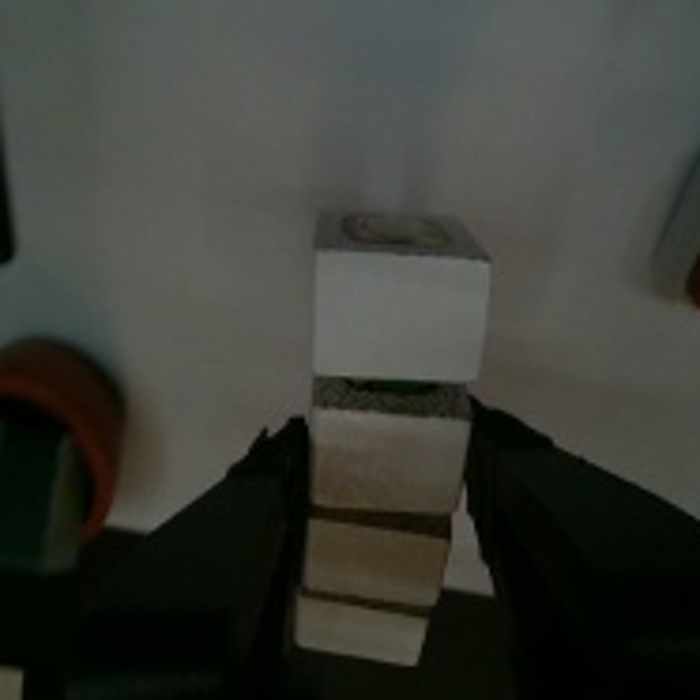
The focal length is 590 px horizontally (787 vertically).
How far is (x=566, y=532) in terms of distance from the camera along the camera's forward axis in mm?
86

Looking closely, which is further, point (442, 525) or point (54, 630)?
point (54, 630)

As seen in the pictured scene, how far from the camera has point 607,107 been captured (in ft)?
0.65

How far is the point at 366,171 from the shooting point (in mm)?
213

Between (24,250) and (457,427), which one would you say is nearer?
(457,427)

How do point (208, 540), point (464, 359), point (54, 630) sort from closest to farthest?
point (208, 540) < point (464, 359) < point (54, 630)

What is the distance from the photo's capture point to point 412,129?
20.6 centimetres

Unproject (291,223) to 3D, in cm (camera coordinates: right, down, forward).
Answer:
(-2.2, -3.6, 22.5)

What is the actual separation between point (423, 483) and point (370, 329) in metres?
0.03

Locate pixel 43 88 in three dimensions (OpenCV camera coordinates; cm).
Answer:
(-10.9, -6.9, 21.0)

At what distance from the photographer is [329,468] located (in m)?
0.13

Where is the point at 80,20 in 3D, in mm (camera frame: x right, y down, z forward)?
(-91, -83, 200)

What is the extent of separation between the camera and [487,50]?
19.4cm

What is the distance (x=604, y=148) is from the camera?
20.4 centimetres

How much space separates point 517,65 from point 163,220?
0.14 metres

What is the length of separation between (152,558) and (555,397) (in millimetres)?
199

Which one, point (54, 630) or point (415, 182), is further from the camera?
point (54, 630)

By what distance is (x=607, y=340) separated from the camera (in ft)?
0.77

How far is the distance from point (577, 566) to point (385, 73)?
0.15 meters

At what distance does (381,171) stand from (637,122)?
0.288 feet

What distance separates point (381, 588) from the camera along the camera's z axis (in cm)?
14.4

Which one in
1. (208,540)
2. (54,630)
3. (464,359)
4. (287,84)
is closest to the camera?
(208,540)

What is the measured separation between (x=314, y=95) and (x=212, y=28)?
37 millimetres
